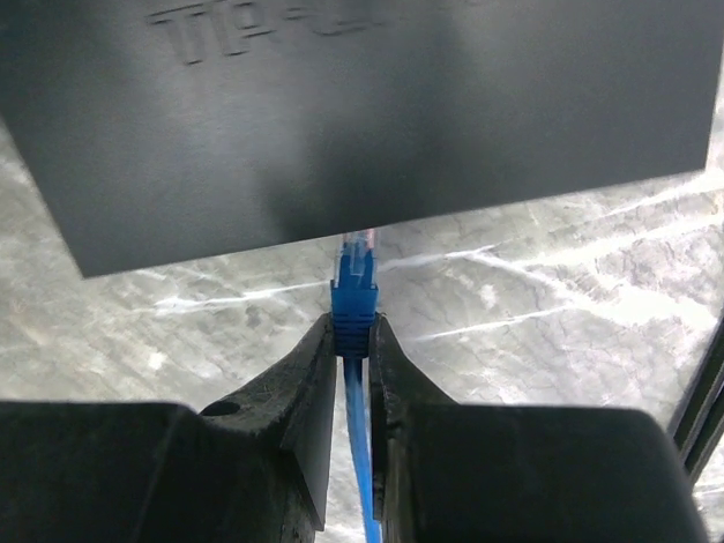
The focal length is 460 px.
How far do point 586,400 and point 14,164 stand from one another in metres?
0.205

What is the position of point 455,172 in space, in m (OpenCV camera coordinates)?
(0.022, -0.024, 0.108)

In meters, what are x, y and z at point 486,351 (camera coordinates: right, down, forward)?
(0.045, 0.029, 0.162)

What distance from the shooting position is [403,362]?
0.328 ft

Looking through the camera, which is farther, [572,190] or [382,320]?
[382,320]

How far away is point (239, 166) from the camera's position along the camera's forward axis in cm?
10.6

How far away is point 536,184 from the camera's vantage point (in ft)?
0.359

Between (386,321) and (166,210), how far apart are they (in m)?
0.066

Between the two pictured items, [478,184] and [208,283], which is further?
[208,283]

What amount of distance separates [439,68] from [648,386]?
0.480 ft

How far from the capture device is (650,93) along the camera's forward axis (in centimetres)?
10.0

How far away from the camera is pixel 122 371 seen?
16.5cm

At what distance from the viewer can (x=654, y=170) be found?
11.0cm

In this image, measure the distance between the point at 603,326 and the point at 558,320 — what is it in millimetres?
17

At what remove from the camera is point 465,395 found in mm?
171

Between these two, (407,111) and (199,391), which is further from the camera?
(199,391)

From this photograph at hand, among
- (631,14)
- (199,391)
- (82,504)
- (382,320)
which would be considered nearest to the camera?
(82,504)

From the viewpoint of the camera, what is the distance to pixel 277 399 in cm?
8.0

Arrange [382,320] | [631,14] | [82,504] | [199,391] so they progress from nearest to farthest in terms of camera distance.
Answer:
1. [82,504]
2. [631,14]
3. [382,320]
4. [199,391]

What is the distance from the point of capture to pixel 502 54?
9.6 centimetres

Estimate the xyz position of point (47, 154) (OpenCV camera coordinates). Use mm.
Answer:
(-72, -27, 104)

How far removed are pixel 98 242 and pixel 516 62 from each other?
0.353 ft

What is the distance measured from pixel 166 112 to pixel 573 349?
0.148 m
